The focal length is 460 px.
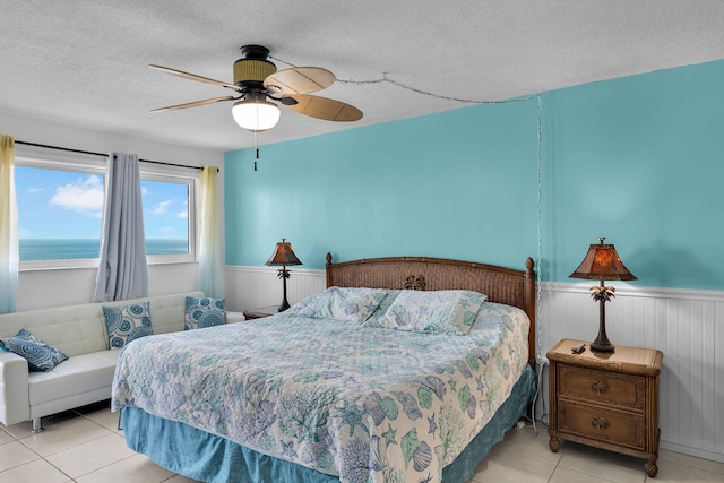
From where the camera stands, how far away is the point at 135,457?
3.00 metres

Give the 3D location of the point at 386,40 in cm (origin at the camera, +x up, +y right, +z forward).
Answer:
(110, 13, 251)

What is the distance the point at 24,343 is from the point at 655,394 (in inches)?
173

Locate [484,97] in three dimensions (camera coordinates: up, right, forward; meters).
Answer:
(1.12, 0.95, 3.57)

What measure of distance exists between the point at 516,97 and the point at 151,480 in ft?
11.9

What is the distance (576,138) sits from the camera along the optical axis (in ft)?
11.0

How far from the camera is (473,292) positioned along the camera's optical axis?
3.53 meters

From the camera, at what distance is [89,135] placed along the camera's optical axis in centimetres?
444

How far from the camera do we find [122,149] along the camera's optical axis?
15.5 feet

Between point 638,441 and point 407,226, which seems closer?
point 638,441

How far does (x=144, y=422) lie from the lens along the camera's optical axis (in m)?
2.84

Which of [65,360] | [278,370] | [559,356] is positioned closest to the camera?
[278,370]

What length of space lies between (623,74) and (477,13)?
4.87ft

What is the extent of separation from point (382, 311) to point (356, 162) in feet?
5.26

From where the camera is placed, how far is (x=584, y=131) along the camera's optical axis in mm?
3311

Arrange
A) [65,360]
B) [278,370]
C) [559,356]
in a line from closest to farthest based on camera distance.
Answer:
[278,370] < [559,356] < [65,360]

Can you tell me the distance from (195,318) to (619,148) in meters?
4.07

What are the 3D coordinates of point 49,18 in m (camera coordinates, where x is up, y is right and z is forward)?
(1.09, -1.53, 2.25)

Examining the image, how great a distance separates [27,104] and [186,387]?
2.75 meters

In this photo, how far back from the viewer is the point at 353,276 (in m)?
4.45

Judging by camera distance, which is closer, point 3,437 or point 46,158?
point 3,437

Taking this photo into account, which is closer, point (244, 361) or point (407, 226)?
point (244, 361)

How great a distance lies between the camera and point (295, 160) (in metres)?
5.00
